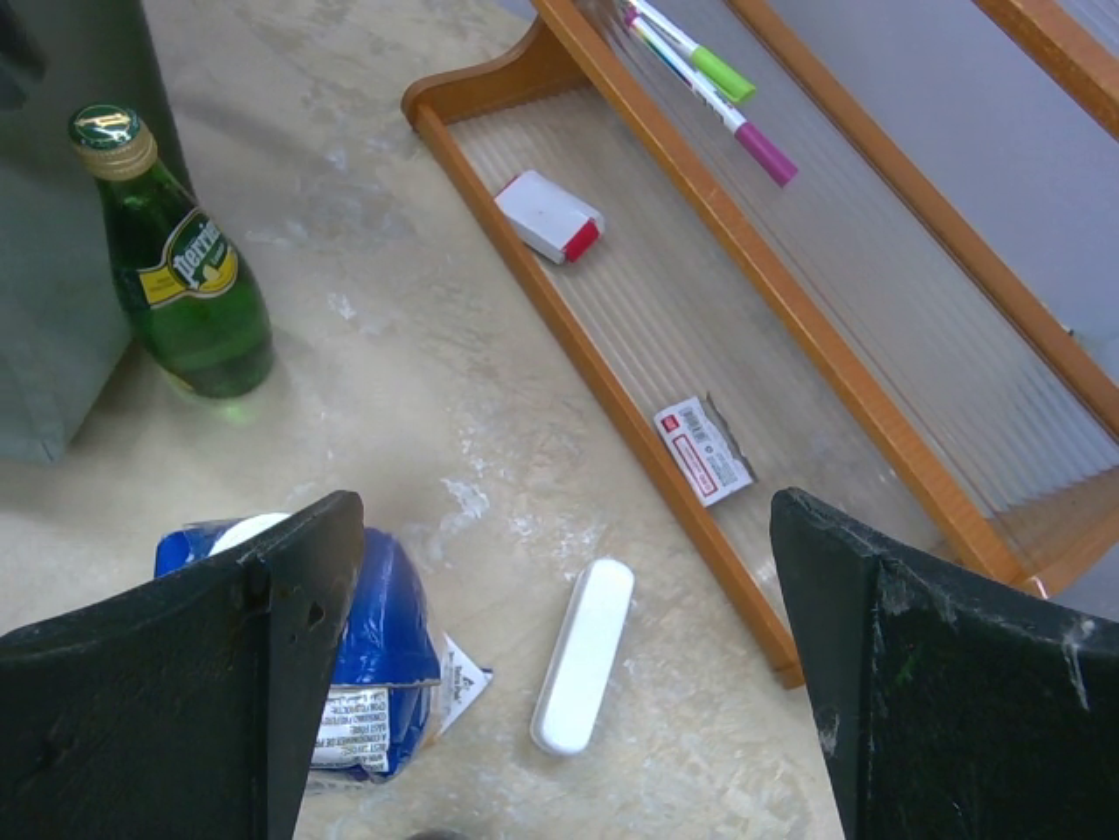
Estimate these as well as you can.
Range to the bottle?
33.1 cm from the camera.

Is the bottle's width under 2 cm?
Nope

